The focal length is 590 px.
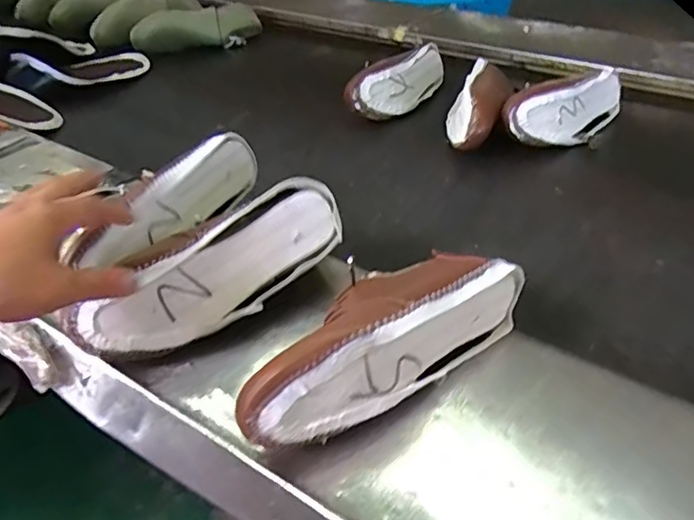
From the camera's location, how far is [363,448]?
43.1 centimetres

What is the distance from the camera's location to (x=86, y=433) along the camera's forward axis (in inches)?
49.00

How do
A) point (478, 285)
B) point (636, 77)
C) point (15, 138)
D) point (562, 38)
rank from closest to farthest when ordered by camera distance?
1. point (478, 285)
2. point (15, 138)
3. point (636, 77)
4. point (562, 38)

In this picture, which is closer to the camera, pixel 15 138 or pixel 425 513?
pixel 425 513

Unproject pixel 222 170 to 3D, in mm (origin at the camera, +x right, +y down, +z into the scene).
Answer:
(-128, -91, 606)

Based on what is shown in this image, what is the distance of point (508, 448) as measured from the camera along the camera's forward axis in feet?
1.378

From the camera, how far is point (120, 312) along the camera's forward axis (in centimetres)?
48.2

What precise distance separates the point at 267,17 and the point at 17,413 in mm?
981

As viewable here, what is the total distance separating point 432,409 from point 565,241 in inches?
11.77

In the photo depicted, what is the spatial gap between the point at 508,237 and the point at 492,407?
260mm

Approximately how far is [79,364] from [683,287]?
583mm

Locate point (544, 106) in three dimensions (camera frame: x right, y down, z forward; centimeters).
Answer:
(26.3, -20.5, 78.4)

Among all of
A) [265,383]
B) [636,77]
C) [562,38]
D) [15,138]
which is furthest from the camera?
[562,38]

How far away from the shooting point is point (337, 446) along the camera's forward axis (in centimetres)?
42.9

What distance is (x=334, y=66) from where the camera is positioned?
1128 mm

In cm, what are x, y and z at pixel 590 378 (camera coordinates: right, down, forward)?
(19.0, 9.3, 45.9)

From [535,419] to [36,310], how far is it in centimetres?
35.4

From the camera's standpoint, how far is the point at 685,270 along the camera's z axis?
0.614 metres

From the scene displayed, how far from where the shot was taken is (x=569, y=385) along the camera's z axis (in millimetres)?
456

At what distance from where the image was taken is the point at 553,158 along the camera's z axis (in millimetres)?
818

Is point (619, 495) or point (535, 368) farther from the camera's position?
point (535, 368)

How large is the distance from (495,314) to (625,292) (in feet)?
0.634
